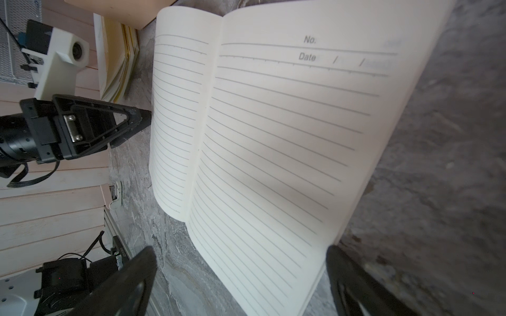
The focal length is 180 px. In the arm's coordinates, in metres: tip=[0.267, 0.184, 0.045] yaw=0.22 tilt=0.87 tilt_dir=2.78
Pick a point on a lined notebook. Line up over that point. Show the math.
Lined notebook: at (283, 84)
Where the gripper would land: (281, 234)
Error right in the image ≈ 0.002 m
Error up in the image ≈ 0.093 m
Image right, in the arm's axes = (cos(yaw), sin(yaw)) = (cos(0.22), sin(0.22)) = (0.976, 0.218)
Image up, in the arm's axes = (-sin(yaw), cos(yaw)) = (-0.218, 0.976)
Move = error right × image right + error up × image up = 0.002 × (0.976, 0.218) + 0.093 × (-0.218, 0.976) = (-0.018, 0.091) m
Goal = tip + move = (0.267, 0.184) + (-0.018, 0.091) = (0.249, 0.275) m
Distance to move = √((-0.018)² + 0.091²) = 0.093 m
Lined up before moving (within 0.02 m)? 0.093 ≥ 0.02, so no
